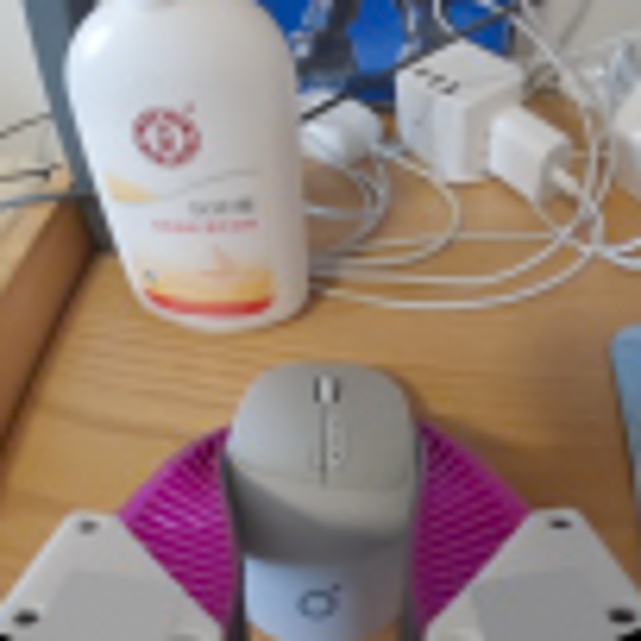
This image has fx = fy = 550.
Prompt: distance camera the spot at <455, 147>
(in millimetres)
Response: Around 292 millimetres.

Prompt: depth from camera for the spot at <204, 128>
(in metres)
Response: Around 0.163 metres.

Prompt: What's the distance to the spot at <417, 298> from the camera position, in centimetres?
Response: Around 26.0 centimetres.

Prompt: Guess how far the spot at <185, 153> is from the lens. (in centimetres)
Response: Around 17.0 centimetres.

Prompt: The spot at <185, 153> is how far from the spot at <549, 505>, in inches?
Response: Around 7.3 inches.

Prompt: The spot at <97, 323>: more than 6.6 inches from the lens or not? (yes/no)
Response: Yes.

